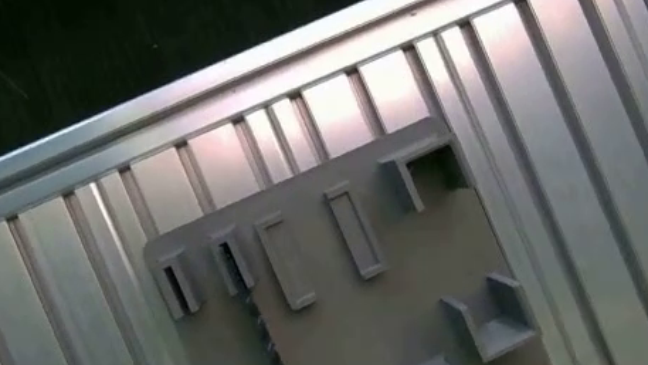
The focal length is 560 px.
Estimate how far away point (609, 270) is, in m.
0.363
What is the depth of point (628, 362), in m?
0.364
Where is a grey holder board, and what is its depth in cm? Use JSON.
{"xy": [499, 334], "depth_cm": 33.3}
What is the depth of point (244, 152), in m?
0.366
